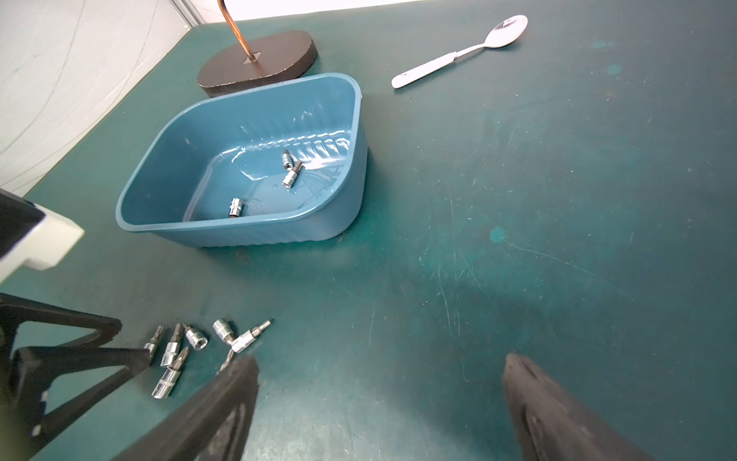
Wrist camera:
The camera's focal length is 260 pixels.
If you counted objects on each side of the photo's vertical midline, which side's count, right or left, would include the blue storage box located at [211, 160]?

left

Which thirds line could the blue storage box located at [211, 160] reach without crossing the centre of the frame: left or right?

left

